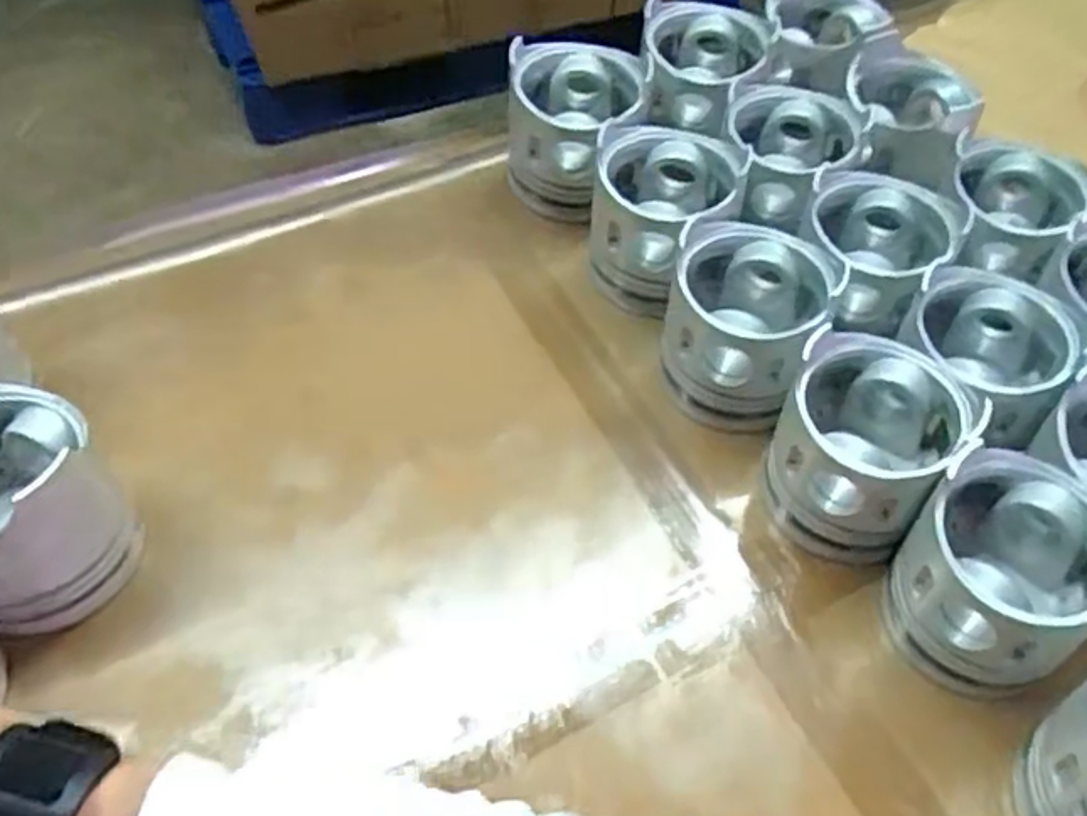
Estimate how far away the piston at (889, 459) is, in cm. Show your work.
Edge pixels: (929, 357), (786, 531)
Actual span ≈ 13.6 cm
Span in the image = √((929 − 786)² + (531 − 357)²) = 225 px
Focal length ≈ 970 px
Depth = focal length × actual span / span in the image = 970 × 13.6 / 225 = 58.6 cm
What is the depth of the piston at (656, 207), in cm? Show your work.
Edge pixels: (655, 126), (655, 313)
Actual span ≈ 13.5 cm
Span in the image = 313 − 126 = 187 px
Depth = focal length × actual span / span in the image = 970 × 13.5 / 187 = 70.0 cm
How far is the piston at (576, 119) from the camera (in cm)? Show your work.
Edge pixels: (576, 41), (576, 221)
Actual span ≈ 14.1 cm
Span in the image = 221 − 41 = 180 px
Depth = focal length × actual span / span in the image = 970 × 14.1 / 180 = 76.0 cm
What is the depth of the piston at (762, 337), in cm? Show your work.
Edge pixels: (775, 230), (709, 423)
Actual span ≈ 13.4 cm
Span in the image = √((775 − 709)² + (423 − 230)²) = 204 px
Depth = focal length × actual span / span in the image = 970 × 13.4 / 204 = 63.7 cm
